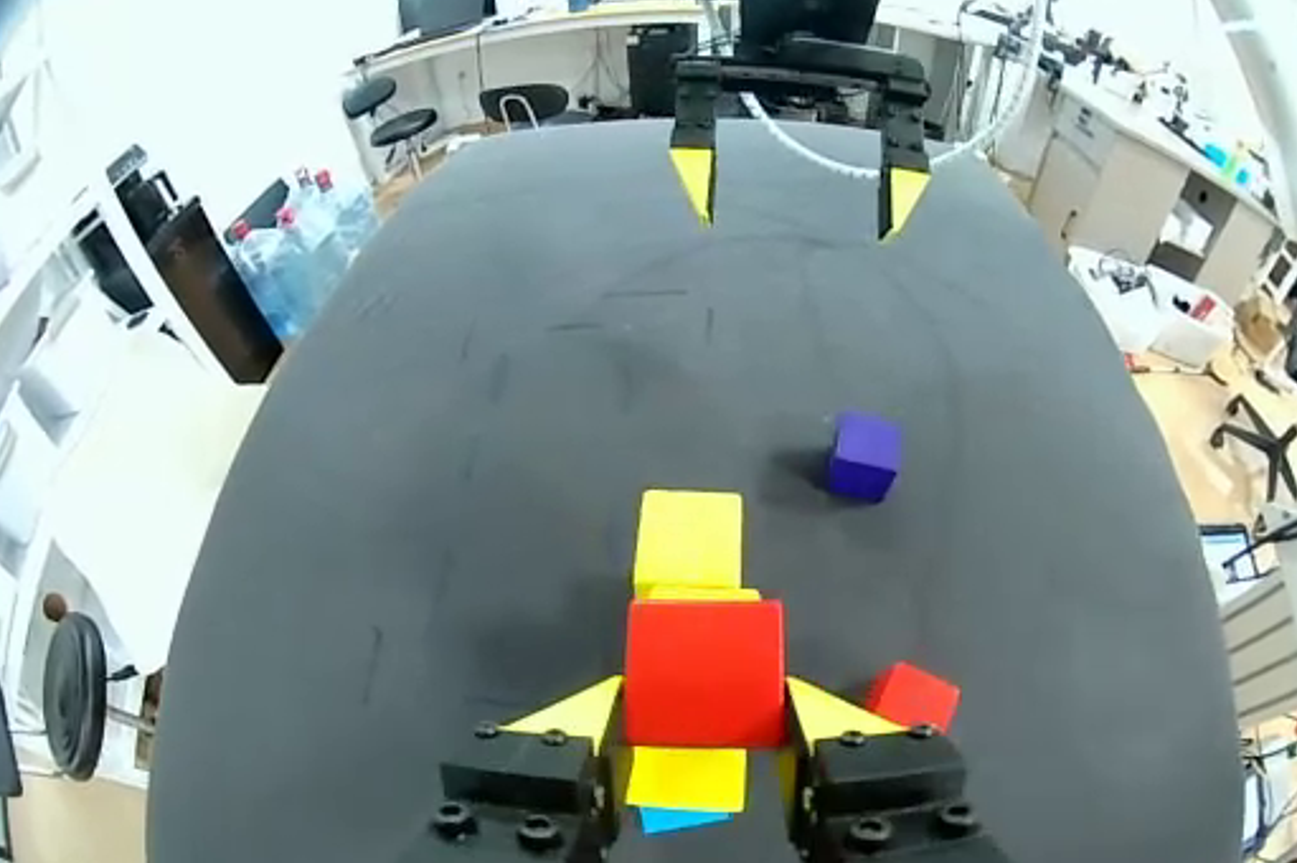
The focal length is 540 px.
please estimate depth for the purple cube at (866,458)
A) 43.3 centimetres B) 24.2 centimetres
B) 24.2 centimetres

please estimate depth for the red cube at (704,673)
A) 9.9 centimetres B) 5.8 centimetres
A) 9.9 centimetres

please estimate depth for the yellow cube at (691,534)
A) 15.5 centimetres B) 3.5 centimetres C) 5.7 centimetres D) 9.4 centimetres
A) 15.5 centimetres

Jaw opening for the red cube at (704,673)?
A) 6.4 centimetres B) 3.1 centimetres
B) 3.1 centimetres

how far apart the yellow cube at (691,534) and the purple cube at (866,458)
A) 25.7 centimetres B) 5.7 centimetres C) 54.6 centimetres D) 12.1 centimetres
D) 12.1 centimetres

